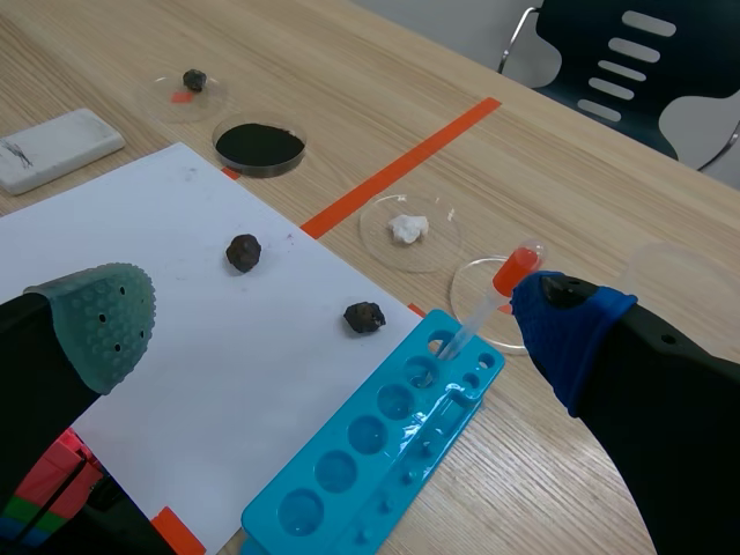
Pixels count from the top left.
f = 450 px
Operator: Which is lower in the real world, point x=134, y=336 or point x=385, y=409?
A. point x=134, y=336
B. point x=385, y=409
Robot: B.
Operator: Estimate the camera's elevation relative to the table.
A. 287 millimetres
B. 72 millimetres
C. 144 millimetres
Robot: A.
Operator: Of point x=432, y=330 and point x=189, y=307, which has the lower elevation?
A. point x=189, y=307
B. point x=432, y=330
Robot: A.
